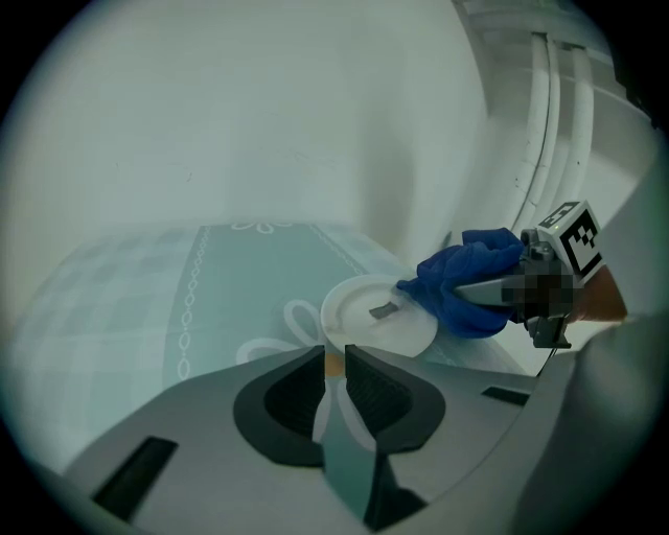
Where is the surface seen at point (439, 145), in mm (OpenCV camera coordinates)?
(415, -484, 461)

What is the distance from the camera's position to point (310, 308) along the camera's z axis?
184 millimetres

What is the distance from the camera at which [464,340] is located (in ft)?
0.58

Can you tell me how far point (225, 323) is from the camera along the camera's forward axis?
13.9 centimetres

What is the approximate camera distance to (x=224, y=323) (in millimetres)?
139

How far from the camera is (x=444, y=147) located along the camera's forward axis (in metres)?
0.48

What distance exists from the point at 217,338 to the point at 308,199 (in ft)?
1.21

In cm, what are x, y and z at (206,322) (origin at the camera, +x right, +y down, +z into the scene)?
(-13.3, 5.7, 13.2)

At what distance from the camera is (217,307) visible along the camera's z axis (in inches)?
5.93

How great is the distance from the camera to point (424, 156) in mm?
466

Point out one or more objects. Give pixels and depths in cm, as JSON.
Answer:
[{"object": "white plate", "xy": [360, 324], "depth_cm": 17.3}, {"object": "bunched blue cloth", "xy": [446, 280], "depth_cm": 16.5}]

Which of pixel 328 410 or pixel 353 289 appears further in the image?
pixel 353 289

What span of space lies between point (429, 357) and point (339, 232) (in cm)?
34.2

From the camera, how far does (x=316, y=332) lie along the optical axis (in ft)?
0.52

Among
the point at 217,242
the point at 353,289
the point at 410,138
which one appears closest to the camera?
the point at 353,289

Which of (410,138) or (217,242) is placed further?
(410,138)

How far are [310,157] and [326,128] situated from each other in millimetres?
84

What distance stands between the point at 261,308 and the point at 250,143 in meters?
0.34
